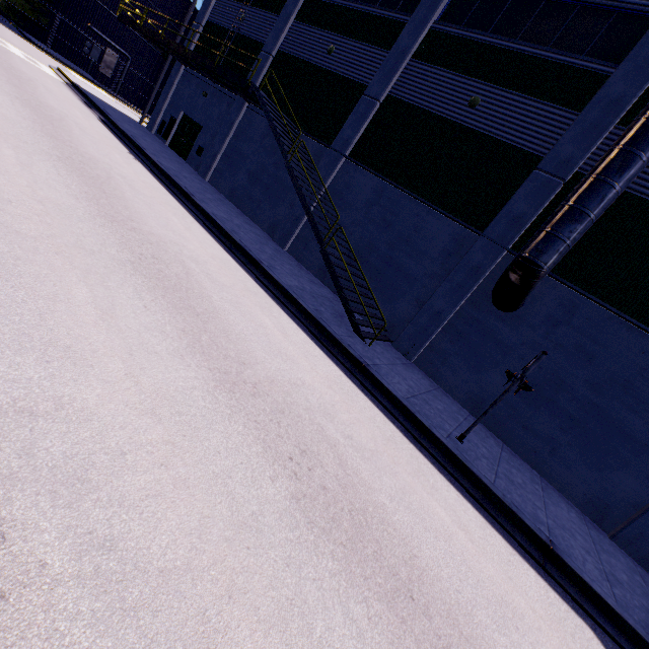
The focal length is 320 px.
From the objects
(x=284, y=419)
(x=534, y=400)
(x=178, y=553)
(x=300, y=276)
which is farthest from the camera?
(x=300, y=276)

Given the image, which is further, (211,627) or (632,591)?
(632,591)

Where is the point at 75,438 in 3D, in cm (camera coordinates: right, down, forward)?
(-210, 96, 274)

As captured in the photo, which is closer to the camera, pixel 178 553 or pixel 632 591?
pixel 178 553

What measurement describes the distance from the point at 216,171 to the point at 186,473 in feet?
64.4

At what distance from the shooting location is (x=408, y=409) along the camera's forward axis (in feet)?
24.9

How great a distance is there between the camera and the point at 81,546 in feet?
7.17

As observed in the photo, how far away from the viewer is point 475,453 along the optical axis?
7805 millimetres

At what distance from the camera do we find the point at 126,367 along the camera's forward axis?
3.74 metres

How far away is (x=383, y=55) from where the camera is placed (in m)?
13.9

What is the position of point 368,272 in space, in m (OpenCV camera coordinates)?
(1.81, -2.15, 13.34)

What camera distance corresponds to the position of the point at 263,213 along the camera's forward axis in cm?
1675

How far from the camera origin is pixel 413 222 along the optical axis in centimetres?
1255

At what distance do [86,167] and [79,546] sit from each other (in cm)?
1001

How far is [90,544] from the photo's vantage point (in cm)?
222

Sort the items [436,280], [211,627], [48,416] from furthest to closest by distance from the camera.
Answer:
[436,280], [48,416], [211,627]

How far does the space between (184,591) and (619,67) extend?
50.3 ft

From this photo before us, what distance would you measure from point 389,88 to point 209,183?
11.2 meters

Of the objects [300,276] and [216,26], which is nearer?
[300,276]

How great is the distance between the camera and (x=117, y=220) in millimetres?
7098

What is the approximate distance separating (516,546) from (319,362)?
499 centimetres

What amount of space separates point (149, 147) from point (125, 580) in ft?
64.6

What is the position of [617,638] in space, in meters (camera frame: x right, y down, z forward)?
(4.67, 5.01, 5.18)
